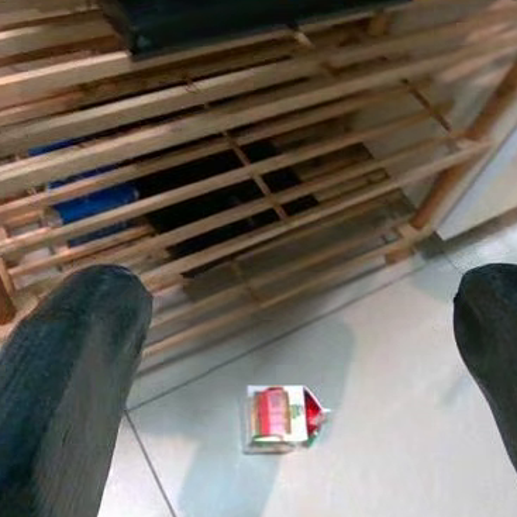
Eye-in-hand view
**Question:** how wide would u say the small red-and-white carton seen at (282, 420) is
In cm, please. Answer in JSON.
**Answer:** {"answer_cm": 10.5}

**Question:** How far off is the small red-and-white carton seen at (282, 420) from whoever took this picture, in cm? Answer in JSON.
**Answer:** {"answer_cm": 69.3}

